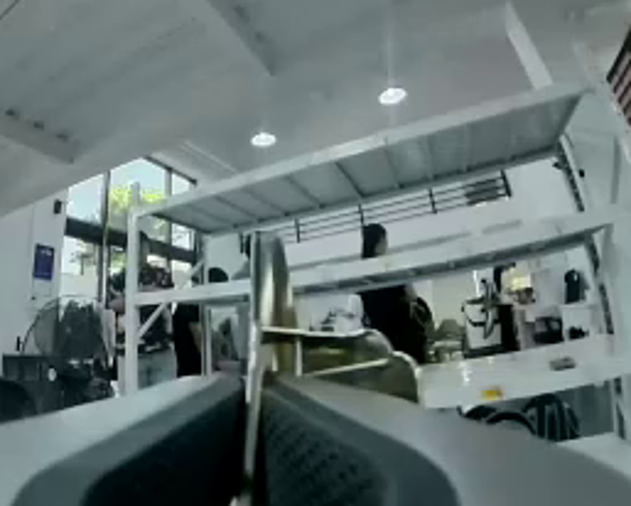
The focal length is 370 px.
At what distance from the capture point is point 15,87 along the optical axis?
73.65 inches

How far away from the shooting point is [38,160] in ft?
9.392

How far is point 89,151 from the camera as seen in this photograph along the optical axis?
260.8 cm

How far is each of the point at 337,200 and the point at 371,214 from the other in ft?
19.647

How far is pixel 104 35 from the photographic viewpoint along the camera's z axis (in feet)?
5.518

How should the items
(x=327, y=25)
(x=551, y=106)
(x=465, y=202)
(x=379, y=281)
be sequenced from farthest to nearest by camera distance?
(x=465, y=202), (x=327, y=25), (x=379, y=281), (x=551, y=106)

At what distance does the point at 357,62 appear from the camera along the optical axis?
1987 mm

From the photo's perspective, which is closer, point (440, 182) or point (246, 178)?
point (246, 178)

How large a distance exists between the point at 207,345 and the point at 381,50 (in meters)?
1.973

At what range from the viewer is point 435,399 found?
111.3 centimetres

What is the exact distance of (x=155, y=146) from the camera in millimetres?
2573

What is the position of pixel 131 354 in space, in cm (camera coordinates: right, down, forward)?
(-80.2, 48.1, 151.8)

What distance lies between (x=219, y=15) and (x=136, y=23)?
0.583 meters

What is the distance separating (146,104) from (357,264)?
2.174 m

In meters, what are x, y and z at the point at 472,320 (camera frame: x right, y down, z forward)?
(2.738, 1.205, 6.466)

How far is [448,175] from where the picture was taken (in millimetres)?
1785

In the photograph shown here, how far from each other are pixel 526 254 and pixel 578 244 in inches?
9.72

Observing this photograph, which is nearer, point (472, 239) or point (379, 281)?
point (472, 239)

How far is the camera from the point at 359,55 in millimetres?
1965

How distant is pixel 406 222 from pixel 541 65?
6.028m

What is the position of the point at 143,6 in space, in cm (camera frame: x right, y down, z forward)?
(-89.6, -132.8, 156.3)

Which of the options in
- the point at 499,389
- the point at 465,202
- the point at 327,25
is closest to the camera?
the point at 499,389

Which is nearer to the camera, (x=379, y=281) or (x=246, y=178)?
(x=246, y=178)
